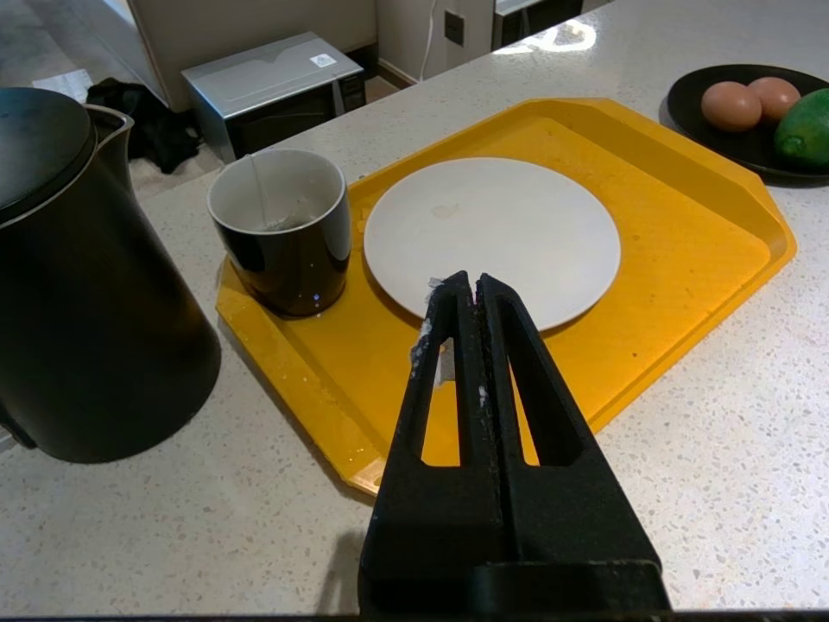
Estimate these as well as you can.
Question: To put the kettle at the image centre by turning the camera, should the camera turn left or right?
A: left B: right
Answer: A

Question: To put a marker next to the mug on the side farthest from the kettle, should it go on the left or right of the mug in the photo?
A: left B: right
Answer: B

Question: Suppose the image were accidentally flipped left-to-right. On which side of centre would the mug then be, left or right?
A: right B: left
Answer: A

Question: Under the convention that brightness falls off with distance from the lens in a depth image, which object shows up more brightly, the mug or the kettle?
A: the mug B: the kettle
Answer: B

